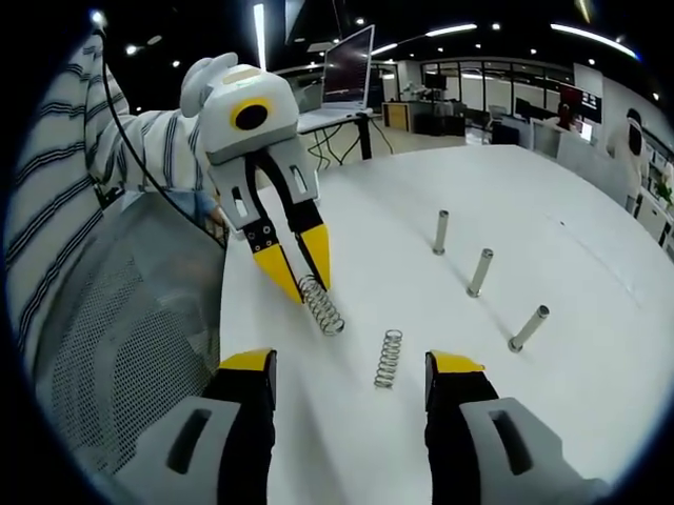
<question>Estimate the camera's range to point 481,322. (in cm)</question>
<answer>Around 19 cm.</answer>
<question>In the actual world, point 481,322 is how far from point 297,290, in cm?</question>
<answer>About 18 cm apart.</answer>
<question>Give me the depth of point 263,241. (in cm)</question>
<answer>Looks like 15 cm.</answer>
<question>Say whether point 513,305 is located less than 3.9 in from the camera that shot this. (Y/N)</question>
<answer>N</answer>
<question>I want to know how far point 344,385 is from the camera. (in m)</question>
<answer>0.16 m from the camera.</answer>
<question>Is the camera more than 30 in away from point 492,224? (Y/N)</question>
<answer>N</answer>
